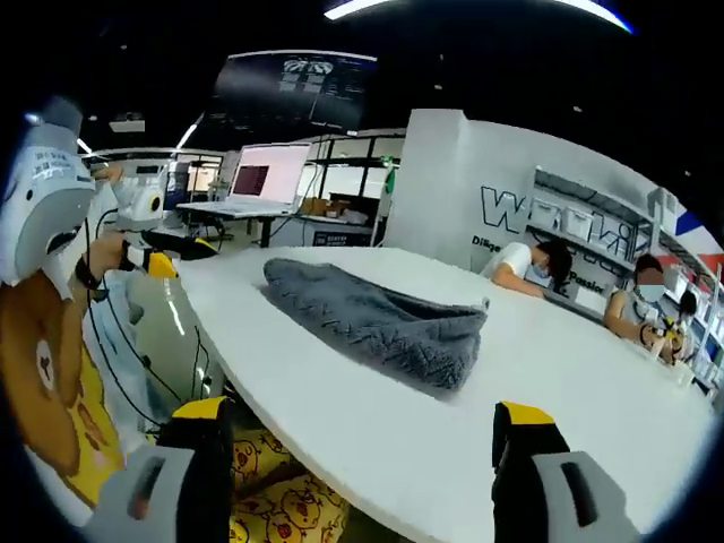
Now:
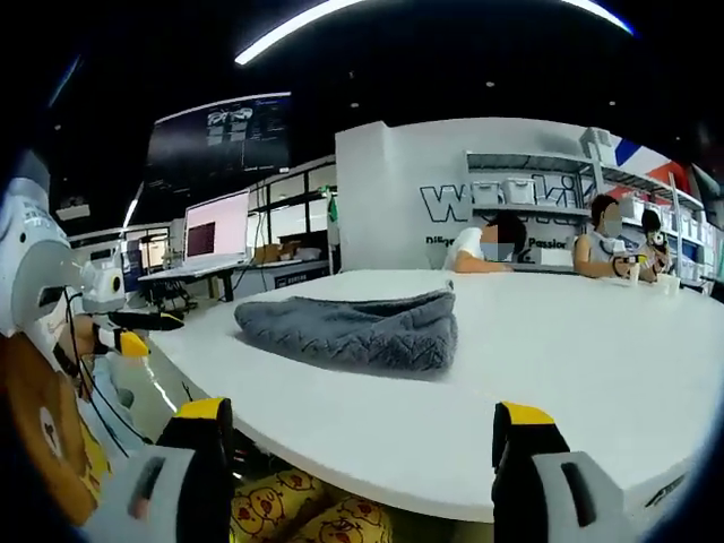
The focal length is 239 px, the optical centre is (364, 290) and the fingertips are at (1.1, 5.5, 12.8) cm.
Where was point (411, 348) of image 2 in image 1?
[429, 361]
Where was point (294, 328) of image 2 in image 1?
[320, 301]
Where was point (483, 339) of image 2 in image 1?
[500, 369]
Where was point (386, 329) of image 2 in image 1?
[410, 333]
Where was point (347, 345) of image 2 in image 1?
[368, 338]
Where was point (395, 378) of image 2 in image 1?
[406, 385]
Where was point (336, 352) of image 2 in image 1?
[355, 340]
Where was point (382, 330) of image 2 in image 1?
[407, 334]
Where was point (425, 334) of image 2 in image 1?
[447, 351]
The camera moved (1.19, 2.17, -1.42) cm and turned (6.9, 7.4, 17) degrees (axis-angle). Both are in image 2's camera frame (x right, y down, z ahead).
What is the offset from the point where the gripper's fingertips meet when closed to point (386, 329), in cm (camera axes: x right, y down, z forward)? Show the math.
Same point in image 1: (410, 333)
Lens distortion: small
With the camera's turn undone = (410, 333) rotated by (-6.9, -7.4, -17) degrees = (395, 351)
Shift in y = 351 − 329 = 22 px
Pixels from centre = 351 − 290 = 61 px
Depth = (focal length × move down − pixels from centre × move ahead) ÷ shift = (239 × 2.17 − 61 × (-1.42)) ÷ 22 = (518.63 − (-86.62)) ÷ 22 = 605.25 ÷ 22 = 27.5 cm
Right of the camera = (x − centre x) × depth ÷ focal length = (386 − 364) × 27.5 ÷ 239 = 2.5 cm
Down from the camera = (y − centre y) × depth ÷ focal length = (329 − 290) × 27.5 ÷ 239 = 4.5 cm
From the fingertips = (right, down, depth) − fingertips = (2.5, 4.5, 27.5) − (1.1, 5.5, 12.8) = (1.4, -1.0, 14.7) cm
Would closing now pinch that exact spot? no
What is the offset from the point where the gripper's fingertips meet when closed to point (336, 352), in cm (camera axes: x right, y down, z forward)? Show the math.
Same point in image 1: (355, 340)
Lens distortion: small
With the camera's turn undone = (355, 340) rotated by (-6.9, -7.4, -17) degrees = (344, 376)
Shift in y = 376 − 352 = 24 px
Pixels from centre = 376 − 290 = 86 px
Depth = (focal length × move down − pixels from centre × move ahead) ÷ shift = (239 × 2.17 − 86 × (-1.42)) ÷ 24 = (518.63 − (-122.12)) ÷ 24 = 640.75 ÷ 24 = 26.7 cm
Right of the camera ≈ -3.2 cm
Down from the camera ≈ 7.2 cm
From the fingertips = (right, down, depth) − fingertips = (-3.2, 7.2, 26.7) − (1.1, 5.5, 12.8) = (-4.3, 1.7, 13.9) cm
Would closing now pinch that exact spot? no
